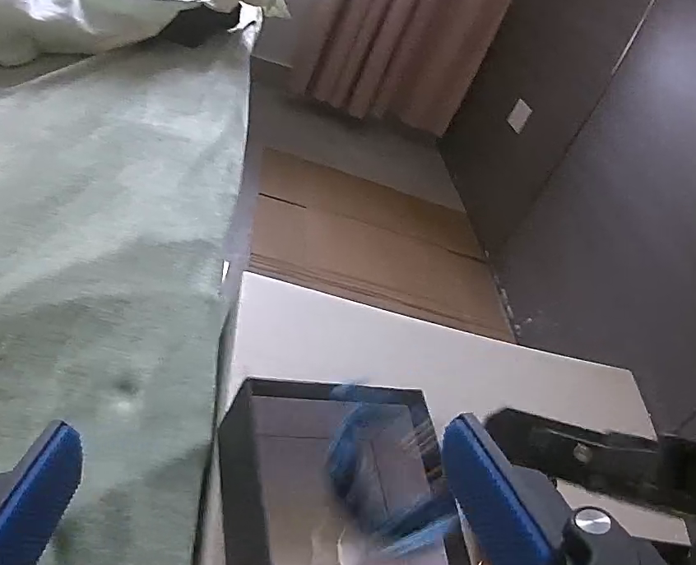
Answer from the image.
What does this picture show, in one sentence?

It shows a blue-padded gripper above an open box on a white surface in a room, with a blurred blue object at the box and a green cloth-covered surface alongside.

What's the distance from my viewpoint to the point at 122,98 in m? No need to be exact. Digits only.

0.49

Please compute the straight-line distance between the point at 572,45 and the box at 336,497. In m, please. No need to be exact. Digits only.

1.42

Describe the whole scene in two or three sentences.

A gripper with blue-padded fingers is over an open dark-edged box on a white surface, with a blurry blue object at the box. To the left is a pale green cloth-covered surface that looks like a bed. Flat brown cardboard lies beyond the white surface, with a pinkish-brown curtain and a dark wall behind.

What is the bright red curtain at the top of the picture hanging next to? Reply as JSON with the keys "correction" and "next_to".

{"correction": "The curtain is a dull pinkish brown, not bright red.", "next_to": "a dark wall or panel with a small pale plate on it"}

